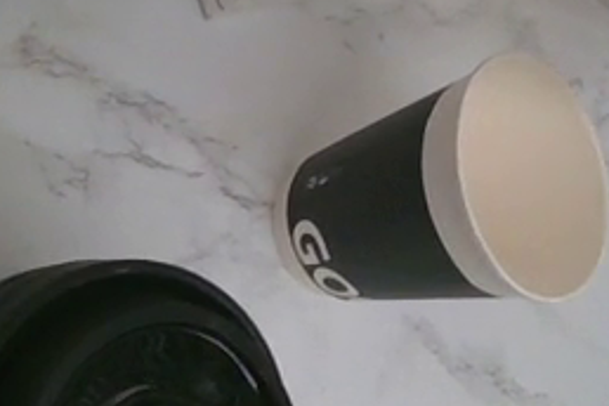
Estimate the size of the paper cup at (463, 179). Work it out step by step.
Physical size ~ 11.9 cm
Opposite edges: (291, 179), (605, 179)
Size in pixels = 605 - 291 = 314 px
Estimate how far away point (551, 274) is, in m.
0.314
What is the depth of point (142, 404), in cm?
19.3
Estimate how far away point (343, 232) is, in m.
0.346
